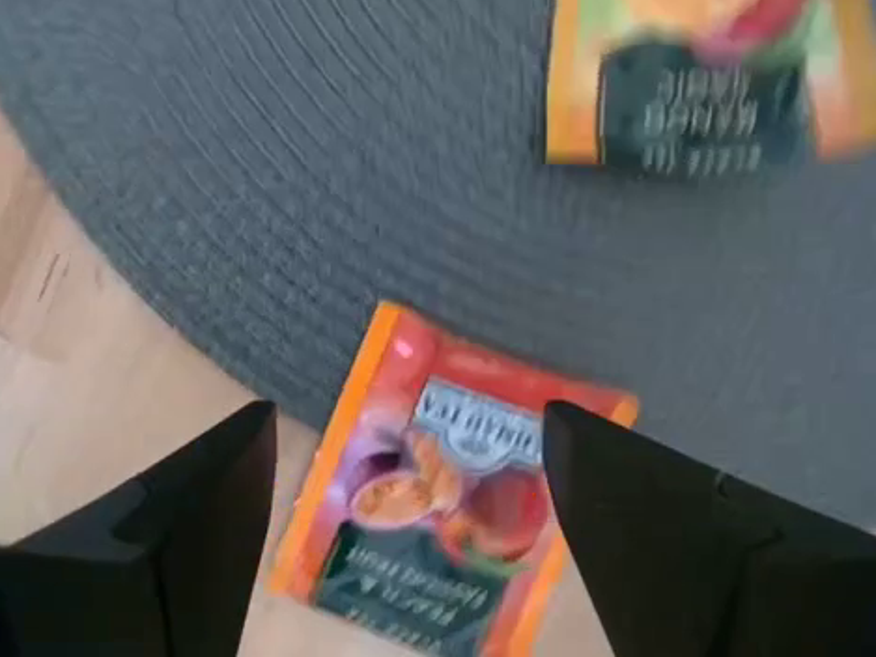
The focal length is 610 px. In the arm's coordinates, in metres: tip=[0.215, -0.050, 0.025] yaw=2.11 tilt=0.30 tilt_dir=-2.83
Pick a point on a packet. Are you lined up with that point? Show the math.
Packet: at (716, 79)
Where the gripper would land: (391, 398)
Gap right in the picture ≈ 0.071 m
Gap up in the picture ≈ 0.072 m
Picture right, in the arm's axes = (cos(yaw), sin(yaw)) = (cos(2.11), sin(2.11)) = (-0.513, 0.858)
Picture up, in the arm's axes = (-sin(yaw), cos(yaw)) = (-0.858, -0.513)
Move = gap right * picture right + gap up * picture up = 0.071 * (-0.513, 0.858) + 0.072 * (-0.858, -0.513) = (-0.098, 0.024) m
Goal = tip + move = (0.215, -0.050) + (-0.098, 0.024) = (0.117, -0.026) m
Distance to move = sqrt((-0.098)^2 + 0.024^2) = 0.101 m
Lined up (within 0.02 m)? 0.101 >= 0.02, so no
